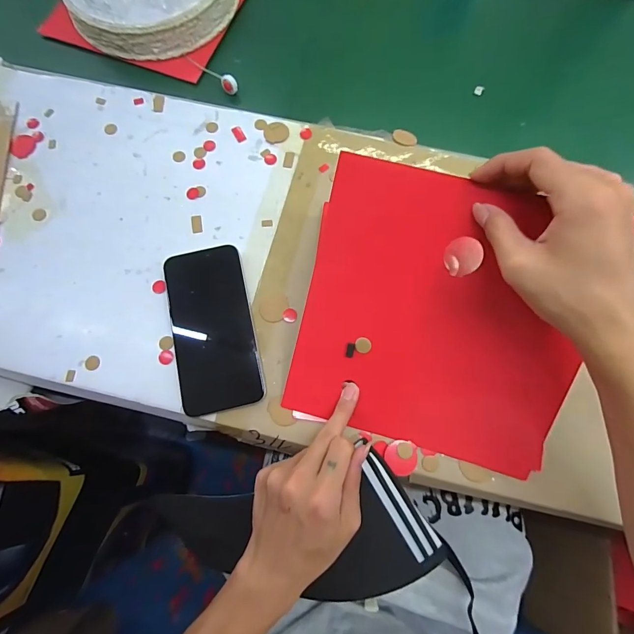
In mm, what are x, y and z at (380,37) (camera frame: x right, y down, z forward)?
(93, -410, 526)

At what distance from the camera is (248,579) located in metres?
0.274

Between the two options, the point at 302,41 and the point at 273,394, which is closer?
the point at 273,394

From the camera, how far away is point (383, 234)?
0.282m

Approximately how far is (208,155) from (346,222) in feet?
0.706

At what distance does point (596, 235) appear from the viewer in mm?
190

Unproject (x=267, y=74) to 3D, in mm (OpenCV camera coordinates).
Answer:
(-66, -325, 482)

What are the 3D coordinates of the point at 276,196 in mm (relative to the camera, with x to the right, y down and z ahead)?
(-43, -130, 386)

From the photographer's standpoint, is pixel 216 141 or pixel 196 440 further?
pixel 196 440

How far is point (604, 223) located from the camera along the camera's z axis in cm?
18.9

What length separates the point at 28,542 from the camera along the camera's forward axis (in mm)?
412

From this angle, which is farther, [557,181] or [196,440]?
[196,440]

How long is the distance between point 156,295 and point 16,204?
0.618 ft

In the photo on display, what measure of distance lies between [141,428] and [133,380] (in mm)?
808

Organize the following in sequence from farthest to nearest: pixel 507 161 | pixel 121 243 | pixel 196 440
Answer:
pixel 196 440 → pixel 121 243 → pixel 507 161

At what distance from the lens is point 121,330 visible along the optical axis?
351 millimetres

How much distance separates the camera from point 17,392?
1.248ft

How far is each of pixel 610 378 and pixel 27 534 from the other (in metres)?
0.574

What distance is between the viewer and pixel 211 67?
44.0 centimetres

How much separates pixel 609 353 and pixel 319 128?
357 mm

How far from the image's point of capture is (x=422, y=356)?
303mm

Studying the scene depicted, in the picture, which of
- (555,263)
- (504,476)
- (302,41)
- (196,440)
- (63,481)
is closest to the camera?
(555,263)

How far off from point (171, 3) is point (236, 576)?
22.91 inches
